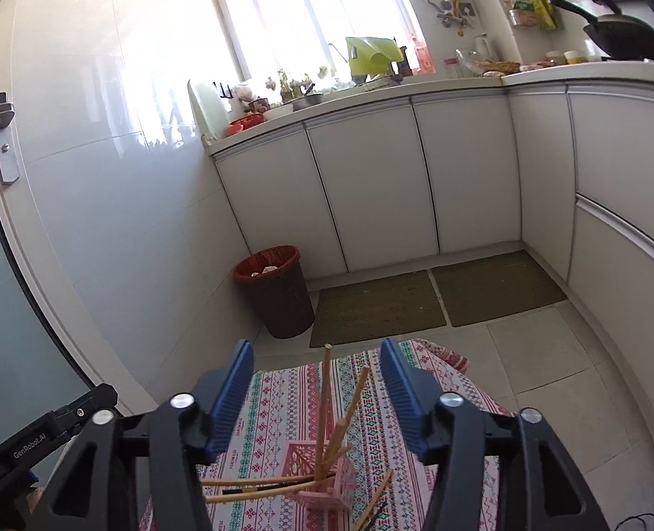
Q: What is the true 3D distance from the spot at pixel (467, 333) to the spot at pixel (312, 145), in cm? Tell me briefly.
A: That's roughly 85.3cm.
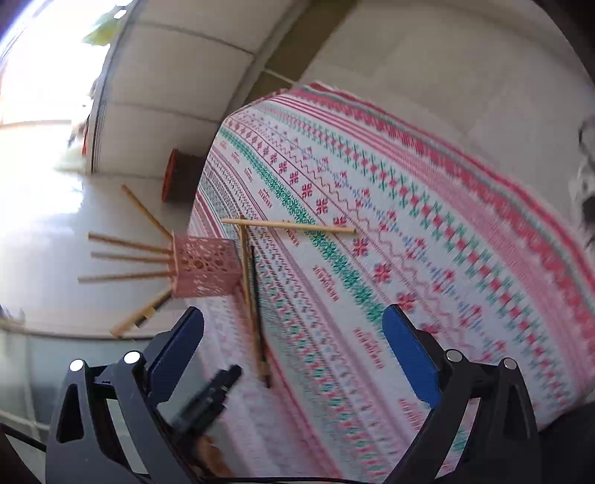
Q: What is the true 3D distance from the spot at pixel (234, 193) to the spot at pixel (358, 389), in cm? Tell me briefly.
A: That's roughly 34.0cm.
